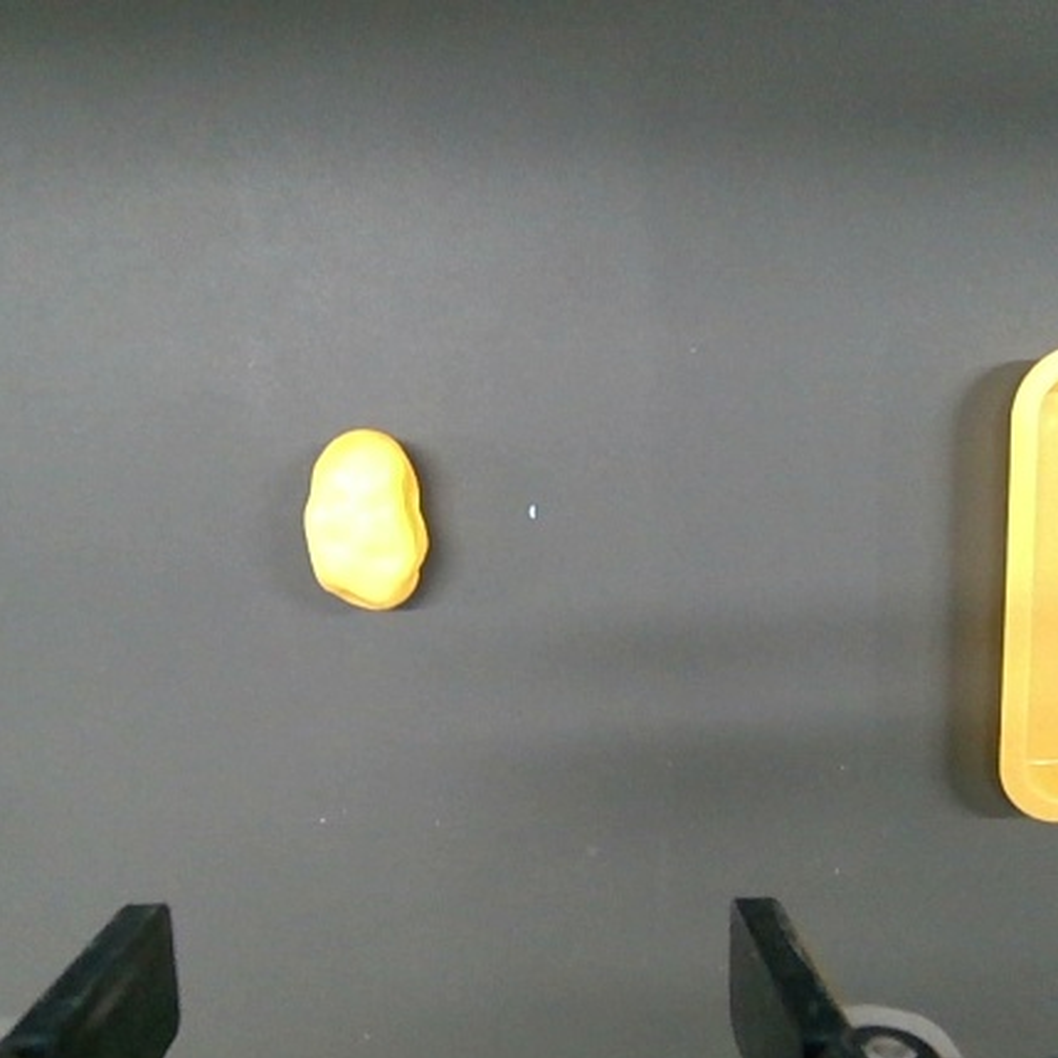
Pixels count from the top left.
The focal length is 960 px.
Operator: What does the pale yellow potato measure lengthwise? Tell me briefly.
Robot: The maximum extent of the pale yellow potato is roughly 92 mm.
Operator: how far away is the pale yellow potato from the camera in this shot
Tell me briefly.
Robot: The camera sees the pale yellow potato at a depth of 489 mm.
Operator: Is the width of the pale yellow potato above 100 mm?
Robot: no
